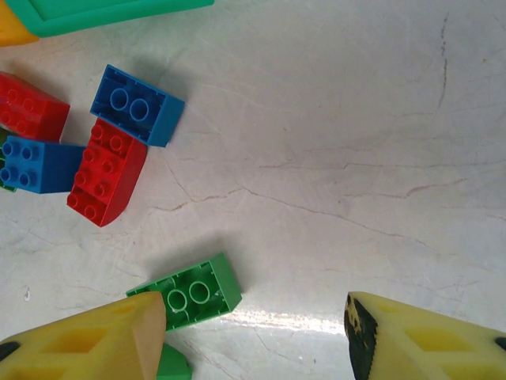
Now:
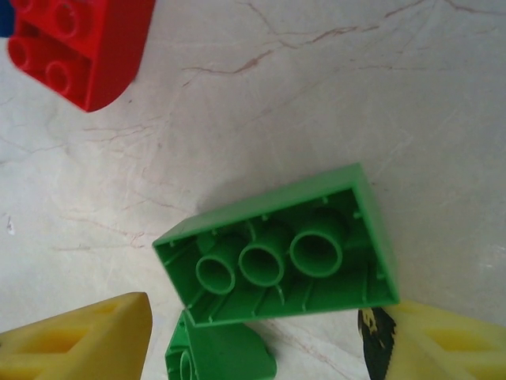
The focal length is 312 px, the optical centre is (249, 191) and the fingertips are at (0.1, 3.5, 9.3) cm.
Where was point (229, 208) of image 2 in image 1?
[166, 274]
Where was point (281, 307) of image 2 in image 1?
[186, 322]
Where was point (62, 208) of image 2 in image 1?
[68, 280]
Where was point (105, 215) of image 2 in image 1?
[97, 283]
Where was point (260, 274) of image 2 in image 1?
[177, 305]
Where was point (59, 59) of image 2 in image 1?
[92, 204]
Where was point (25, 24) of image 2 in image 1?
[78, 189]
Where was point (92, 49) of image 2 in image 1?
[108, 200]
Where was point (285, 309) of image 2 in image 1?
[188, 322]
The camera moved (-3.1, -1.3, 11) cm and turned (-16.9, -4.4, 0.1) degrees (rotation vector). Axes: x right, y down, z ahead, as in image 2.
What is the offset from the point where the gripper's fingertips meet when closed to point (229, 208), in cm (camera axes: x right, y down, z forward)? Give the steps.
Same point in image 1: (166, 274)
Lens distortion: small
With the camera's turn undone = (166, 274) rotated by (16.9, 4.4, -0.1) degrees = (194, 180)
Parallax in x = 194 − 229 = -35 px
Pixels from centre = 194 − 249 = -55 px
Depth = (focal length × move right − pixels from centre × move ahead) / parallax = (312 × (-3.1) − (-55) × 11) / (-35) = (-967.2 − (-605)) / (-35) = -362.2 / (-35) = 10.3 cm
Right of the camera = (x − centre x) × depth / focal length = (229 − 249) × 10.3 / 312 = -0.7 cm
Down from the camera = (y − centre y) × depth / focal length = (208 − 191) × 10.3 / 312 = 0.6 cm
Offset = (right, down, depth) − fingertips = (-0.7, 0.6, 10.3) − (0.1, 3.5, 9.3) = (-0.8, -2.9, 1.0) cm
Between the fingers? no
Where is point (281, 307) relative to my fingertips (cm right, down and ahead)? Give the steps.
Same point in image 1: (186, 322)
Lens distortion: small
With the camera's turn undone = (186, 322) rotated by (16.9, 4.4, -0.1) degrees = (215, 222)
Parallax in y = 222 − 307 = -85 px
Pixels from centre = 222 − 191 = 31 px
Depth = (focal length × move down − pixels from centre × move ahead) / parallax = (312 × (-1.3) − 31 × 11) / (-85) = (-405.6 − 341) / (-85) = -746.6 / (-85) = 8.8 cm
Right of the camera = (x − centre x) × depth / focal length = (281 − 249) × 8.8 / 312 = 0.9 cm
Down from the camera = (y − centre y) × depth / focal length = (307 − 191) × 8.8 / 312 = 3.3 cm
Offset = (right, down, depth) − fingertips = (0.9, 3.3, 8.8) − (0.1, 3.5, 9.3) = (0.8, -0.2, -0.5) cm
Between the fingers? yes
